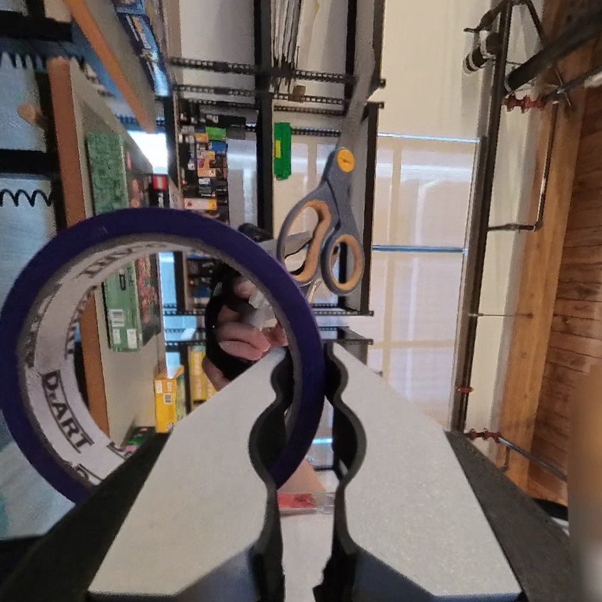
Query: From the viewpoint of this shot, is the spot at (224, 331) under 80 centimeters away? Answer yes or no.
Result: Yes
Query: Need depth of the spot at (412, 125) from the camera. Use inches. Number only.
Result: 134.8
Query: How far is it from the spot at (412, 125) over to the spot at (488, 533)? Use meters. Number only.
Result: 3.656
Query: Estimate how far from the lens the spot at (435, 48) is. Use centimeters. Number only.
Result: 342.1
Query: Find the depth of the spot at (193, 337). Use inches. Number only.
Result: 108.0
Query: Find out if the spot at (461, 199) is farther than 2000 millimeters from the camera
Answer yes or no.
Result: Yes
